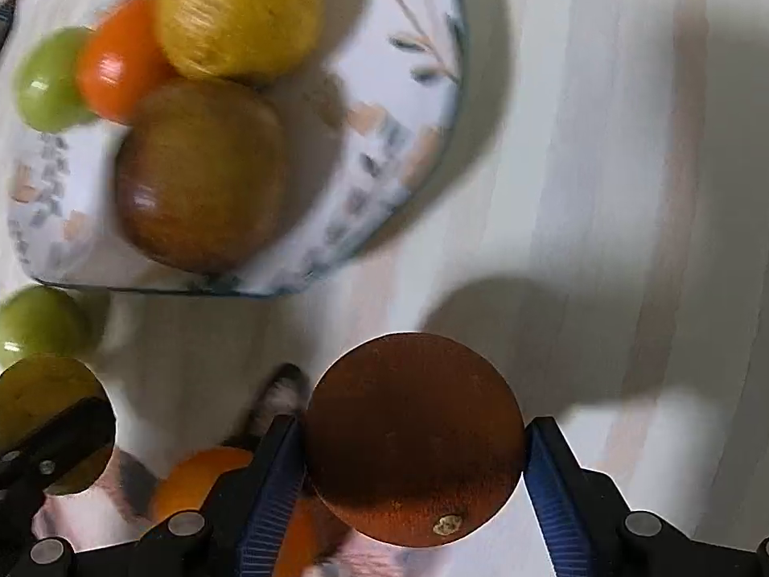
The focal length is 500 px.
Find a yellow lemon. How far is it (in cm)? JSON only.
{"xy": [239, 9], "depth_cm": 13.1}
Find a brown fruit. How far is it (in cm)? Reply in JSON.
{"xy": [413, 426], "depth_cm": 9.9}
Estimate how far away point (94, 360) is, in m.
0.227
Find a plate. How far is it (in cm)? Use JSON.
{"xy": [368, 110], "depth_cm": 16.6}
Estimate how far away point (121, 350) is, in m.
0.218
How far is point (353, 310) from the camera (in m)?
0.176
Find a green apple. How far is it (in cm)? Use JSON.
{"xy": [51, 103], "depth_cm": 18.8}
